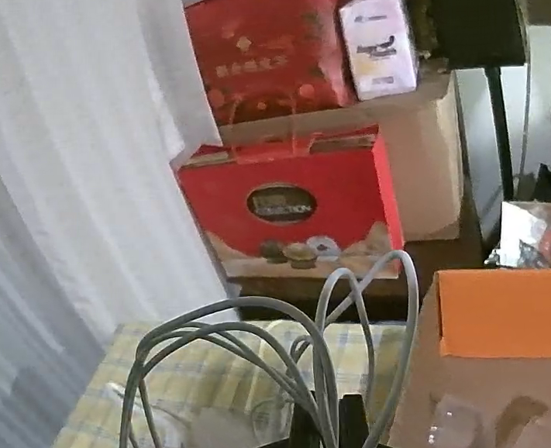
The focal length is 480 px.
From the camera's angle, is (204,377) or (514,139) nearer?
(204,377)

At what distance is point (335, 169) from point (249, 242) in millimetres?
218

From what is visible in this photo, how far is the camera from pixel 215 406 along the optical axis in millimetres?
420

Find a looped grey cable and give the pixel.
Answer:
(253, 356)

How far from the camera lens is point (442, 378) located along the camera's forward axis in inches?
14.46

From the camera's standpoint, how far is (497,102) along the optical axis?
0.780 m

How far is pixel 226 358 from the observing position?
1.531 feet

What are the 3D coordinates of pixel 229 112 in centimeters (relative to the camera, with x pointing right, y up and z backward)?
(-7.6, 18.1, -76.3)

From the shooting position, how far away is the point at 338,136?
688 millimetres

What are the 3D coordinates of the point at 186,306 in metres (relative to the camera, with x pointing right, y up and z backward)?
(-0.136, -0.122, -0.710)

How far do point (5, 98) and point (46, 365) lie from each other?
361 mm

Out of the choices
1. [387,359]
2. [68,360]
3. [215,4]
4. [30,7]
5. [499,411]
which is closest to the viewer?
[499,411]

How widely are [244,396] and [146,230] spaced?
305 millimetres

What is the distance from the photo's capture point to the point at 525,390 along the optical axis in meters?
0.329

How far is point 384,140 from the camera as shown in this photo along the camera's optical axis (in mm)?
710

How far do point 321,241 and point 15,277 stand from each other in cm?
45.7

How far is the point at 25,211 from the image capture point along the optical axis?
1.551 feet

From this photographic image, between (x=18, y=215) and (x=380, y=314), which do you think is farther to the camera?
(x=380, y=314)
